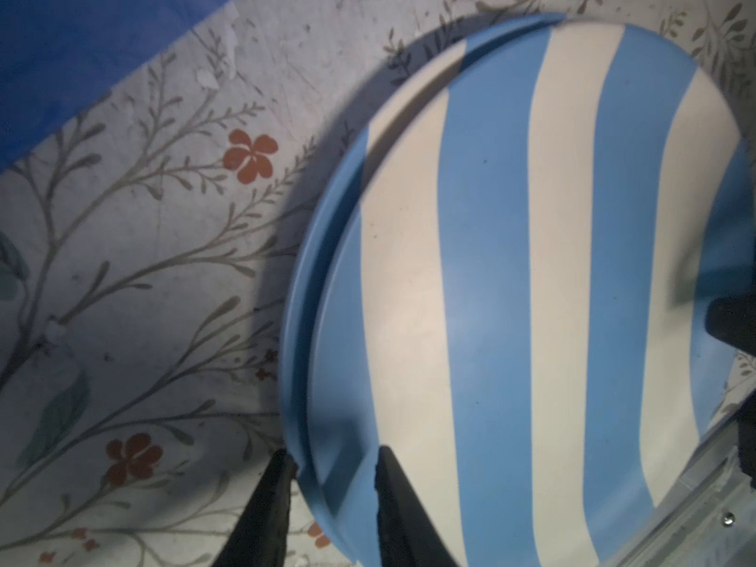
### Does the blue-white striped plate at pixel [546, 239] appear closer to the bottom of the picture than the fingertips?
no

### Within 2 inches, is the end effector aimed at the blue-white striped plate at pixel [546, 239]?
no

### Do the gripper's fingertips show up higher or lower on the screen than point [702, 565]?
higher

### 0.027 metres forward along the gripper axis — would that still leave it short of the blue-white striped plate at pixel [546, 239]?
yes

